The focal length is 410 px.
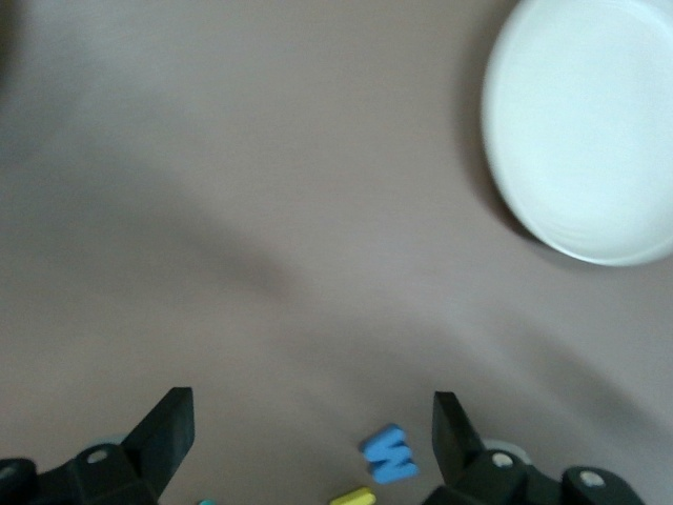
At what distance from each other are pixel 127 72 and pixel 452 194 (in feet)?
0.713

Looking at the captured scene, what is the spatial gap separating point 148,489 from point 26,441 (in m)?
0.236

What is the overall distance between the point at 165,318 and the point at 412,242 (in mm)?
170

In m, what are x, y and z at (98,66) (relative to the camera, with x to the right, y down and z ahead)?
(-0.140, -0.110, 0.233)

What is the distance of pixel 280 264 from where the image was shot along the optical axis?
267mm

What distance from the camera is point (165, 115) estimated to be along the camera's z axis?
243mm

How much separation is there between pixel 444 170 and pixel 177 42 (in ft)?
0.608

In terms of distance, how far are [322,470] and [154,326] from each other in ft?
0.509

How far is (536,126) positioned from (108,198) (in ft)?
0.934

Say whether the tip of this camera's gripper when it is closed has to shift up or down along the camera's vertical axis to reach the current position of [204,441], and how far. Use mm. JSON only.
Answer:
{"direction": "down", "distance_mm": 61}

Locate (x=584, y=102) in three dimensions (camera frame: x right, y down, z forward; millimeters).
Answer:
(173, -109, 286)

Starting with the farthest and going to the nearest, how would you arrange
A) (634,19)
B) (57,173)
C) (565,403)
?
(565,403) > (634,19) > (57,173)

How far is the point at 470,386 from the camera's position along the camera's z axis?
0.304 m

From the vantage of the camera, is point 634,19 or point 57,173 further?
point 634,19

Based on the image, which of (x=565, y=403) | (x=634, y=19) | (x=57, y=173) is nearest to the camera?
(x=57, y=173)

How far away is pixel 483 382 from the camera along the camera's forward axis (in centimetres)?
30.5

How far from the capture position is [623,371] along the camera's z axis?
0.326 m

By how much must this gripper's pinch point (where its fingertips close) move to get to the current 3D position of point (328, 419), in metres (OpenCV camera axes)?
(0.002, 0.052, 0.122)

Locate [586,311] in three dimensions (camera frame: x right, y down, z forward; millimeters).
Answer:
(191, 43, 313)

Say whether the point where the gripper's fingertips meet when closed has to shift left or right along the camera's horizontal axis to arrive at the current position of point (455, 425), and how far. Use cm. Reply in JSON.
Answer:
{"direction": "right", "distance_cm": 4.6}

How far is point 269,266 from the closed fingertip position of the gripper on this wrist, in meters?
0.121

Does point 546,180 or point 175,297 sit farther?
point 546,180

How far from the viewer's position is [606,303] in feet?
1.035

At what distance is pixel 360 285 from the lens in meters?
0.278

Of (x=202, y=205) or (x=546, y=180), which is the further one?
(x=546, y=180)

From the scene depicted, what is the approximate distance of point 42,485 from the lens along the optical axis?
3.92 inches

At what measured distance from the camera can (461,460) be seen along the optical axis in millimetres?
115
